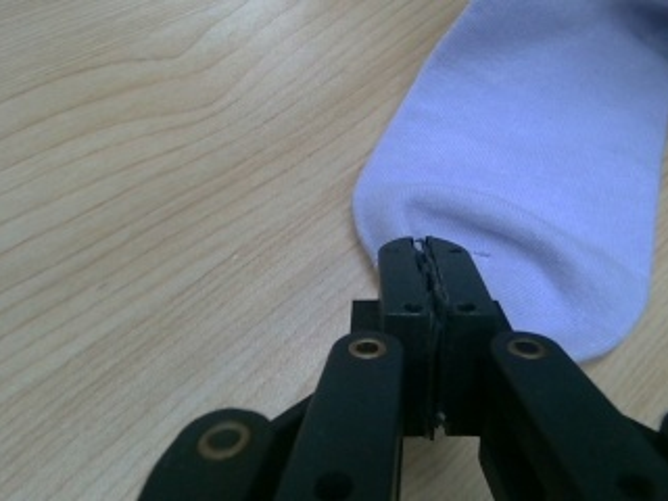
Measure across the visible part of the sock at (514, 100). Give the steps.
Real size ≈ 7.6 cm
Opposite edges: (429, 60), (657, 168)
Size in pixels = √((657 - 429)² + (168 - 60)²) = 252 px
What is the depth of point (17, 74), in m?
0.139
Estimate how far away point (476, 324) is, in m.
0.073
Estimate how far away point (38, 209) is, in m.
0.119
